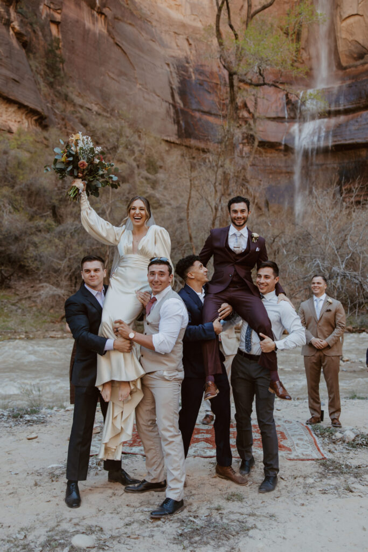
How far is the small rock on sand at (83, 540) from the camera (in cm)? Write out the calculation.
Opposite edges: (71, 541), (95, 541)
Real span: about 17.8 cm
Span in pixels = 95 - 71 = 24 px
Focal length: about 440 px
Depth = focal length * real span / span in pixels = 440 * 17.8 / 24 = 326.3 cm
